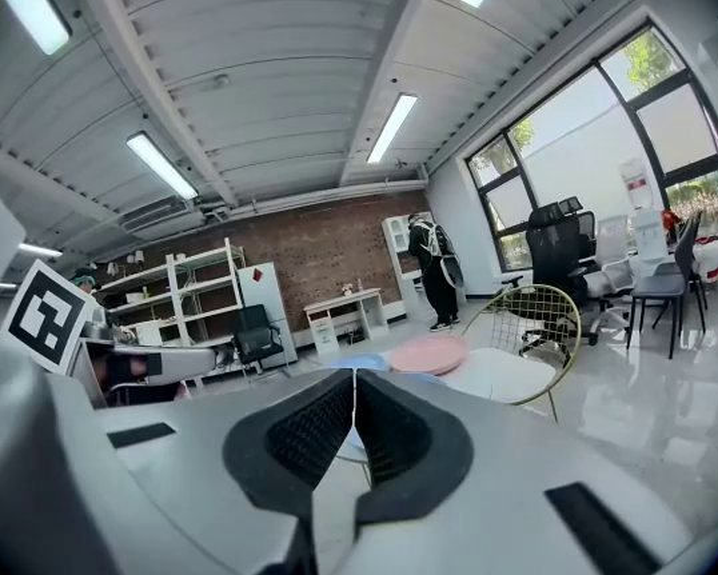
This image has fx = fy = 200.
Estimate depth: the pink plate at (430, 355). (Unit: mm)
Depth: 600 mm.

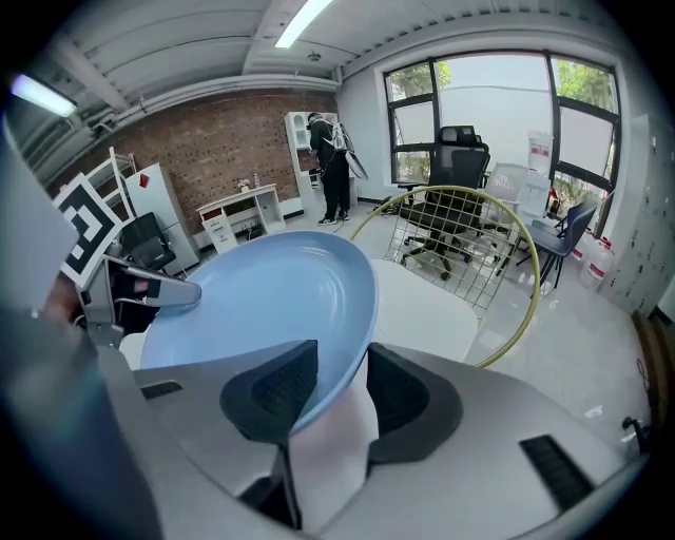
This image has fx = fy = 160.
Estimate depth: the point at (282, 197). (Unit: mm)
Depth: 2793 mm.

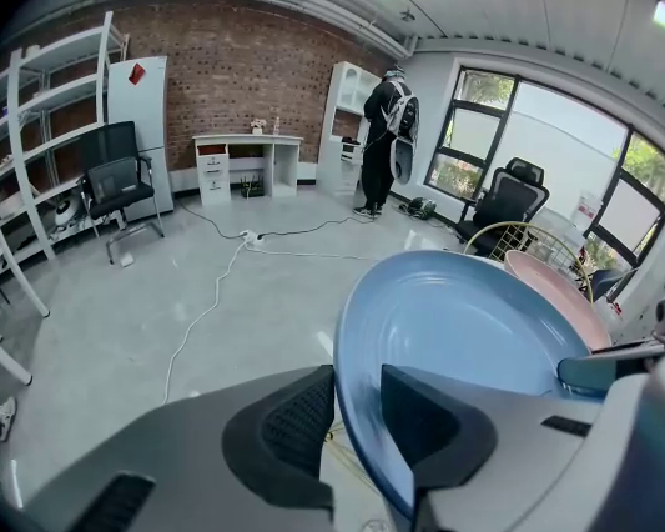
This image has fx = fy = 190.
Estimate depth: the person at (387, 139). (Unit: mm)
Depth: 1687 mm.

